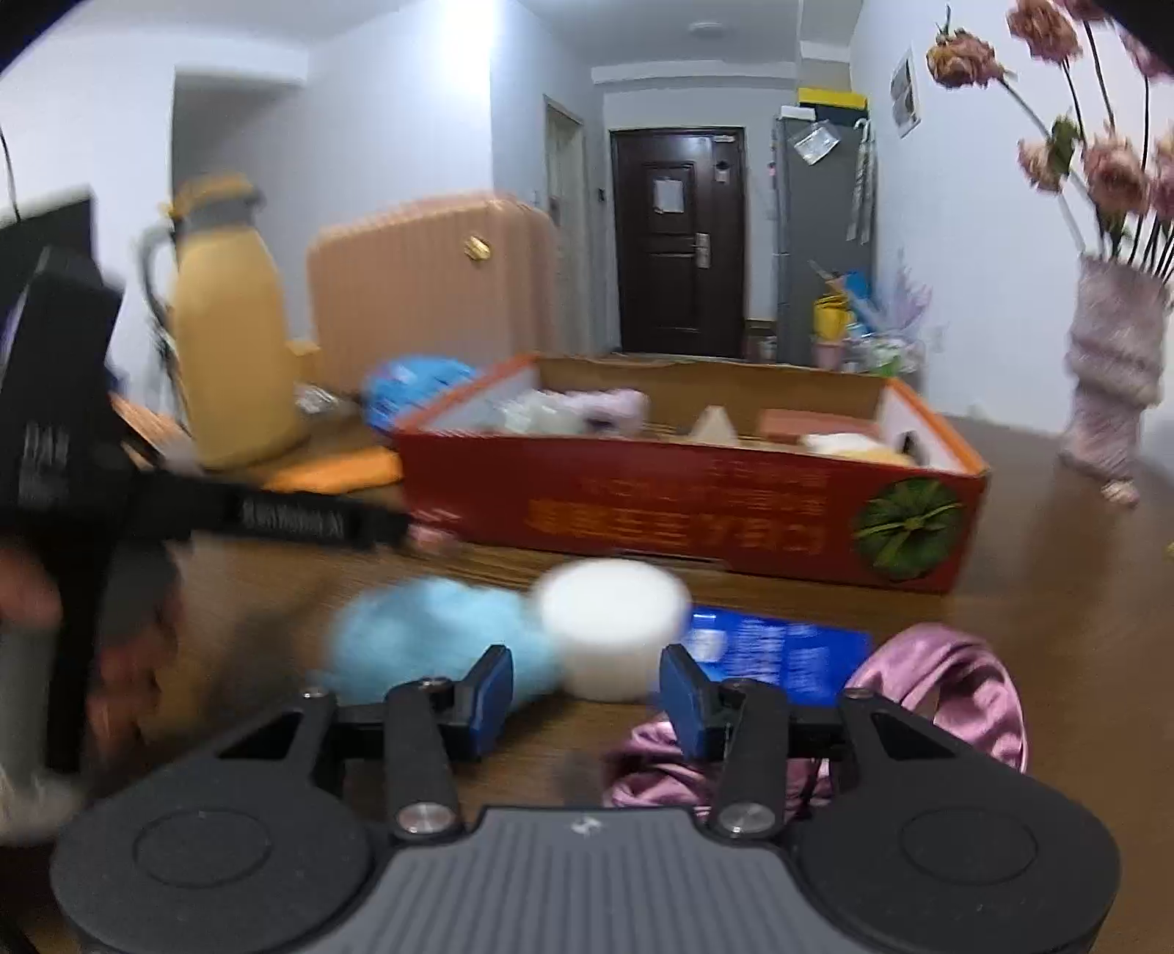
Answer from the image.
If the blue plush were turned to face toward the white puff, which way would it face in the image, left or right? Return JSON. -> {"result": "right"}
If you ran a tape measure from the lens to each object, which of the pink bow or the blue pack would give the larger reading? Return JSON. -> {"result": "the blue pack"}
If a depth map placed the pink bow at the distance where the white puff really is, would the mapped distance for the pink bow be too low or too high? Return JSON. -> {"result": "too high"}
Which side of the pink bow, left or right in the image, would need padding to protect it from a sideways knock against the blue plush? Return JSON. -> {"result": "left"}
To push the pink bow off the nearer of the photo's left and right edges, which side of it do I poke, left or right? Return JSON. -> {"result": "left"}
